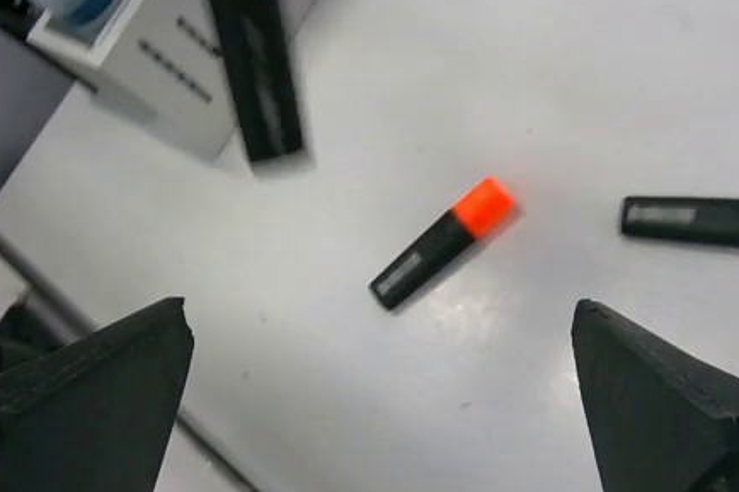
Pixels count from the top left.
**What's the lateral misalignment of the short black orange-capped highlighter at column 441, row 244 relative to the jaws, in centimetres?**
2.7 centimetres right.

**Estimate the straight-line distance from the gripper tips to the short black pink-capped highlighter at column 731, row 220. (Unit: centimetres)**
25.9 centimetres.

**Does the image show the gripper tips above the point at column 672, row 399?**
Yes.

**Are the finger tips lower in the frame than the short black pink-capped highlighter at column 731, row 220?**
Yes.

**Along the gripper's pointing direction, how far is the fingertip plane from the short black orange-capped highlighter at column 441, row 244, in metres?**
0.178 metres.

